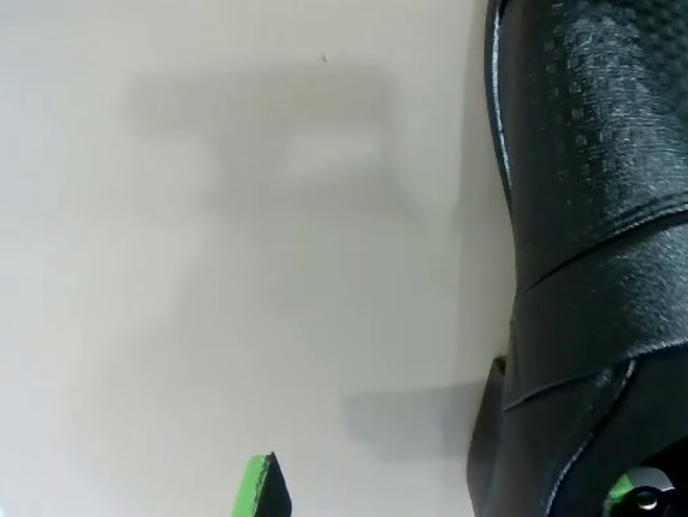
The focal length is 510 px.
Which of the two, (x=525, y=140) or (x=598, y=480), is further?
(x=525, y=140)

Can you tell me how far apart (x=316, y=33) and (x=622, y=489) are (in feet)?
0.471

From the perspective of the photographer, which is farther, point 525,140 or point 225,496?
point 225,496

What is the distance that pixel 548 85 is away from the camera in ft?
0.349

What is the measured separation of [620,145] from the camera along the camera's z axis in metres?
0.094

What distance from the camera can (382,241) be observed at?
16.0 cm

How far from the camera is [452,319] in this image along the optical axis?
16.9 cm

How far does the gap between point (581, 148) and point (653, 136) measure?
16 mm

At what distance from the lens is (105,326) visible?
16.4 cm

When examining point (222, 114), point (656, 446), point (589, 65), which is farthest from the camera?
point (222, 114)

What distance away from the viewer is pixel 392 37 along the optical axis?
142 mm

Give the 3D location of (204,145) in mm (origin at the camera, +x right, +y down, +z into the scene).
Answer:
(-42, -34, 149)

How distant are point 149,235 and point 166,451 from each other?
84 mm

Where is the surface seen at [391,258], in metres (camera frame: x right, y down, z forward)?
(0.015, 0.000, 0.162)

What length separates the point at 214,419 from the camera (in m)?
0.176

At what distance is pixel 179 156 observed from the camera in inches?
5.87

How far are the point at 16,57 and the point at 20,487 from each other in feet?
0.587

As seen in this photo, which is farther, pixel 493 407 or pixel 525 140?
pixel 493 407

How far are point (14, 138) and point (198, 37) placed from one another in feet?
0.231

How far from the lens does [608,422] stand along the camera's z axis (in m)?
0.084

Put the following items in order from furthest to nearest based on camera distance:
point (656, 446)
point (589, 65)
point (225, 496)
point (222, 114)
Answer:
point (225, 496)
point (222, 114)
point (589, 65)
point (656, 446)

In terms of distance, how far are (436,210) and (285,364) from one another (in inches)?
2.84

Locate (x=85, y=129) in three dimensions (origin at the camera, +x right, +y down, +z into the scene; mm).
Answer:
(-82, -41, 145)
